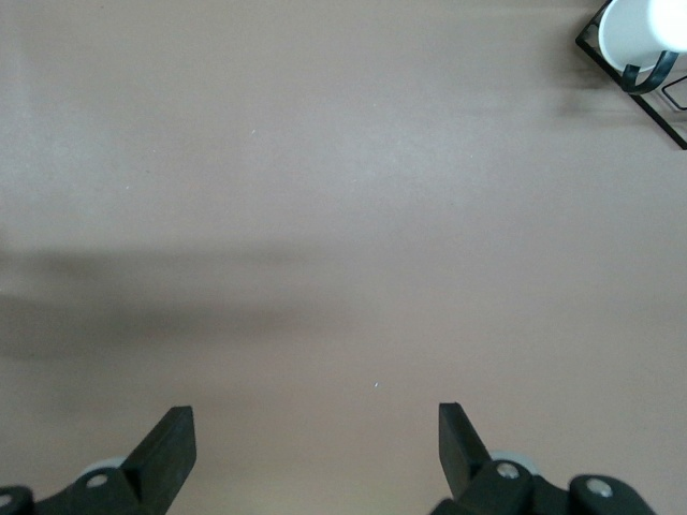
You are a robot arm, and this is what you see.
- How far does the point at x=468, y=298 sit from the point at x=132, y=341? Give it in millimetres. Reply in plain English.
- About 487 mm apart.
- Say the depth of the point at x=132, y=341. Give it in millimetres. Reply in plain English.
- Close to 592 mm.
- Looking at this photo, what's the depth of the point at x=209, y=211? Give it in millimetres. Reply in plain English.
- It's about 567 mm away.
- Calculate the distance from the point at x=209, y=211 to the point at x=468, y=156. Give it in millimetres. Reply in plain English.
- They're about 362 mm apart.
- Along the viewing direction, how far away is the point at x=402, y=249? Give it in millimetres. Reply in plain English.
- The depth is 585 mm.
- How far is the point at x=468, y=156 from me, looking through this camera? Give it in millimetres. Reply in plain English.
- I'd say 568 mm.
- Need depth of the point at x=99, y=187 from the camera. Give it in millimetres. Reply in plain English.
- Depth: 557 mm.
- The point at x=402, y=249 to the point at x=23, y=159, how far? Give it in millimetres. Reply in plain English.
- ~523 mm
